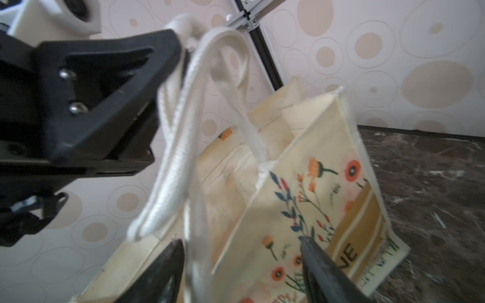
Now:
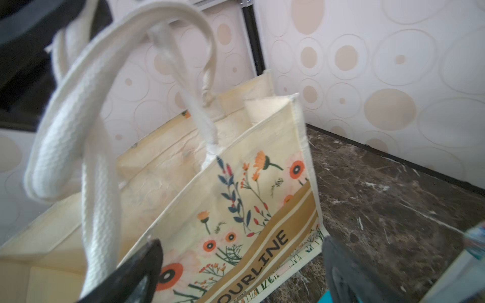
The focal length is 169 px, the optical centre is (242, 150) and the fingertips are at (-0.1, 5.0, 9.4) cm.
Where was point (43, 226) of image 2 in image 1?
[114, 267]
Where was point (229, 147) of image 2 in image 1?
[280, 159]
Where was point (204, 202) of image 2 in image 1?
[266, 224]
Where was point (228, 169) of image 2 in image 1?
[284, 183]
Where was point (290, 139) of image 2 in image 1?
[341, 138]
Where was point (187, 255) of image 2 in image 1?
[257, 288]
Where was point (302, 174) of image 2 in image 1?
[359, 174]
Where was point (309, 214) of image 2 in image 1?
[375, 220]
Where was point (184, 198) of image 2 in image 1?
[246, 223]
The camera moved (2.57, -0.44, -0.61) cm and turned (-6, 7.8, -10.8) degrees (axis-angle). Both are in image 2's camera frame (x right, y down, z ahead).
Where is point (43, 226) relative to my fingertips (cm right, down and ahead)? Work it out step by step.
In image 1: (114, 267)
Lens distortion: small
With the camera's turn undone = (114, 267) rotated by (6, -7.8, 10.8) degrees = (63, 226)
Parallax in x = 63 - 43 = 20 px
Pixels from centre = 63 - 242 = -179 px
Depth = (focal length × move right - pixels from centre × move ahead) / parallax = (169 × 2.57 - (-179) × (-0.61)) / 20 = (434.33 - 109.19) / 20 = 325.14 / 20 = 16.3 cm
Right of the camera ≈ -19.3 cm
Down from the camera ≈ 6.8 cm
Offset = (right, down, depth) - fingertips = (-19.3, 6.8, 16.3) - (-0.1, 5.0, 9.4) = (-19.2, 1.8, 6.9) cm
Between the fingers? no
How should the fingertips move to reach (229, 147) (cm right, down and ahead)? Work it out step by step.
In image 1: (280, 159)
Lens distortion: small
With the camera's turn undone = (280, 159) rotated by (6, -7.8, 10.8) degrees = (256, 146)
Parallax in x = 256 - 229 = 27 px
Pixels from centre = 256 - 242 = 14 px
Depth = (focal length × move right - pixels from centre × move ahead) / parallax = (169 × 2.57 - 14 × (-0.61)) / 27 = (434.33 - (-8.54)) / 27 = 442.87 / 27 = 16.4 cm
Right of the camera = (x - centre x) × depth / focal length = (229 - 242) × 16.4 / 169 = -1.3 cm
Down from the camera = (y - centre y) × depth / focal length = (147 - 150) × 16.4 / 169 = -0.3 cm
Offset = (right, down, depth) - fingertips = (-1.3, -0.3, 16.4) - (-0.1, 5.0, 9.4) = (-1.2, -5.3, 7.0) cm
Between the fingers? no
